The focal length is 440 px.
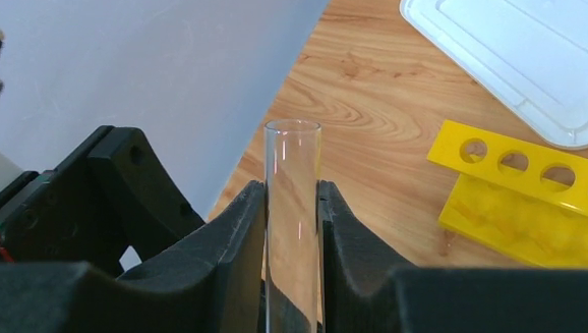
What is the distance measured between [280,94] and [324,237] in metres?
0.543

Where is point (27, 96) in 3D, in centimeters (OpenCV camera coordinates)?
(-29.0, -7.7, 48.1)

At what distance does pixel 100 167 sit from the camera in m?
0.164

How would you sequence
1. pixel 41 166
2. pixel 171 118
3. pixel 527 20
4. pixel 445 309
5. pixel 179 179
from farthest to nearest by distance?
pixel 179 179, pixel 171 118, pixel 41 166, pixel 527 20, pixel 445 309

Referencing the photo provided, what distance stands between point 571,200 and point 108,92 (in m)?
0.495

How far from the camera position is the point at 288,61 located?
0.698 meters

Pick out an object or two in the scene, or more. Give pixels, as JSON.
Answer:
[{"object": "long clear glass tube", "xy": [293, 160]}]

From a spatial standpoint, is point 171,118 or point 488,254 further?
point 171,118

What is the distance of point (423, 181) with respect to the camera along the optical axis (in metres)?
0.457

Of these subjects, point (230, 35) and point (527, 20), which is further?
point (230, 35)

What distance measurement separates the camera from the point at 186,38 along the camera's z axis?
57.4 centimetres

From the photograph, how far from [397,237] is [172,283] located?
1.336ft

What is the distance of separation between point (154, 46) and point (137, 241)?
1.401 feet

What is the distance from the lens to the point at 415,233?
44.3 cm

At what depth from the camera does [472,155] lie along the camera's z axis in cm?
35.5

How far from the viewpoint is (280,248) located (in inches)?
5.18

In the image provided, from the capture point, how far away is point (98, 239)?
0.555 feet

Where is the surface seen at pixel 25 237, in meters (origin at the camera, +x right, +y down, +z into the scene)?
(-0.085, 0.022, 0.143)
